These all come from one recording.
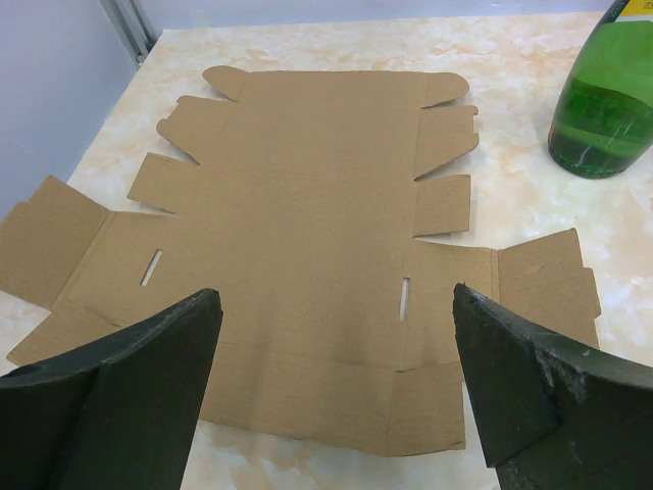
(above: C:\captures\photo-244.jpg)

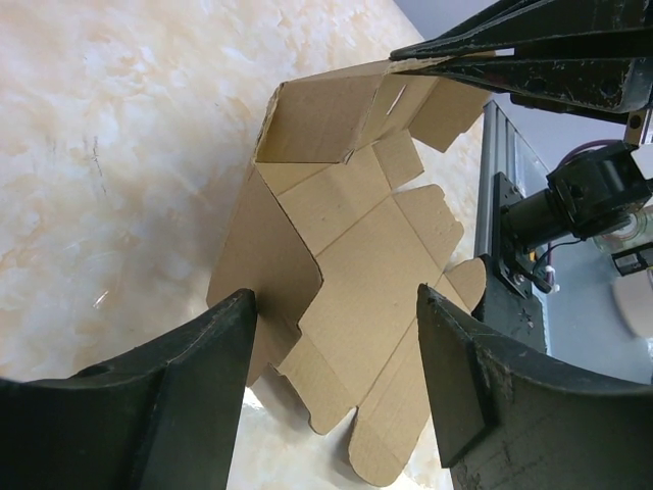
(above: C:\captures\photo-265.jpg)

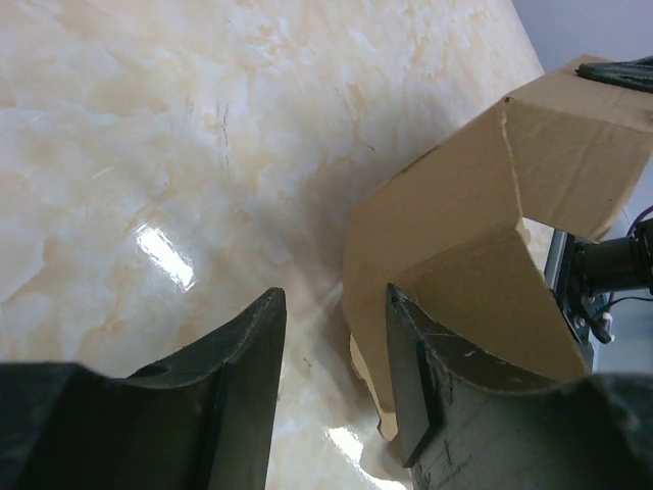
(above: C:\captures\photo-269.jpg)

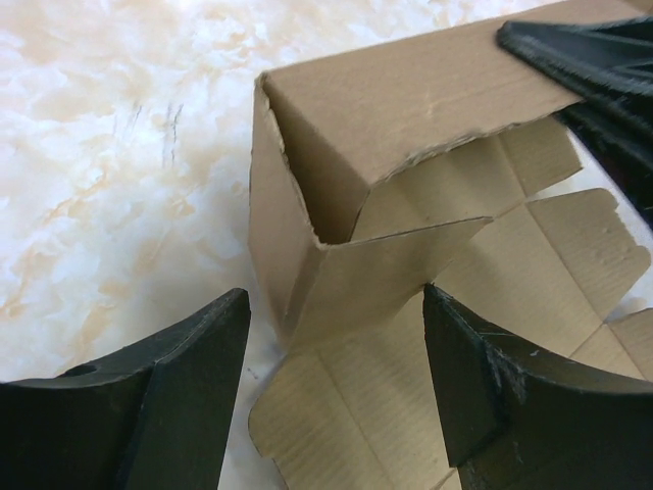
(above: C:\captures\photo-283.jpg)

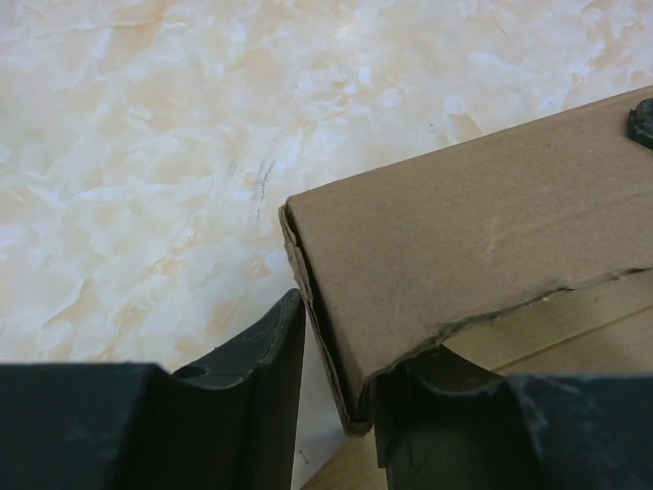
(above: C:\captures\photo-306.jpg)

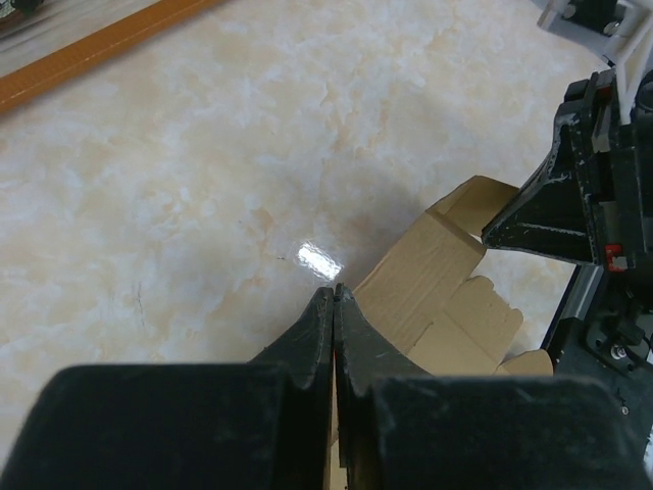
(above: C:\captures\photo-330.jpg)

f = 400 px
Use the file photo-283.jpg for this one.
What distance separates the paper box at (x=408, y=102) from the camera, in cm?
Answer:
10.8 centimetres
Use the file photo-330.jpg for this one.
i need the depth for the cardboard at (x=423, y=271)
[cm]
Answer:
25.4 centimetres
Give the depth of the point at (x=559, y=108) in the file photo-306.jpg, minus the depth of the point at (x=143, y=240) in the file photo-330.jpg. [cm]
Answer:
-8.4 centimetres
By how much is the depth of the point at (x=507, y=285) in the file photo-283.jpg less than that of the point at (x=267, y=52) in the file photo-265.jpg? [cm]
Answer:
11.1 centimetres
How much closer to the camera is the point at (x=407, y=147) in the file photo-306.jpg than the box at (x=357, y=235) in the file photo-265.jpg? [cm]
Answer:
10.0 centimetres
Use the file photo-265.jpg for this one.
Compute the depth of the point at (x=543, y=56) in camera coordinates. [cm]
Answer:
18.8 centimetres
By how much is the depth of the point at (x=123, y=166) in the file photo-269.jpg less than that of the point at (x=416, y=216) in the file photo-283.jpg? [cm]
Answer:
5.6 centimetres
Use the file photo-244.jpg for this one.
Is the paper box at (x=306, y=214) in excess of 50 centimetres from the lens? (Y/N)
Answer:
N
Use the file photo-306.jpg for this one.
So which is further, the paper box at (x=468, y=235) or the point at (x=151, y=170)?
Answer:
the point at (x=151, y=170)
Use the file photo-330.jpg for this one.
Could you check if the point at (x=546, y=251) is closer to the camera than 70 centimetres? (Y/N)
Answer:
Y
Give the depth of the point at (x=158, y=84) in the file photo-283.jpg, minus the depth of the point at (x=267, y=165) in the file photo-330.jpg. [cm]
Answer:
-14.1 centimetres
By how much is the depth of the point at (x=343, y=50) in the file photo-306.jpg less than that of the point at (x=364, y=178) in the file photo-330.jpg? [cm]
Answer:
13.1 centimetres
